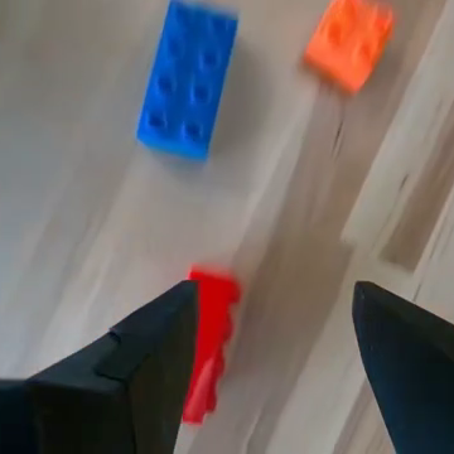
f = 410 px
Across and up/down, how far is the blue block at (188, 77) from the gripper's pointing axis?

Left 0.035 m, up 0.058 m

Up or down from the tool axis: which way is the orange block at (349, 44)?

Up

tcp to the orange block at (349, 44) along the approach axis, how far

0.103 m

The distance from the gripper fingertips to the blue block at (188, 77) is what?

0.114 m

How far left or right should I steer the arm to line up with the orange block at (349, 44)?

Right 0.036 m

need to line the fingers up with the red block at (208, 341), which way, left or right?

Left

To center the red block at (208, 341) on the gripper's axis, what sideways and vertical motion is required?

Left 0.026 m, down 0.047 m

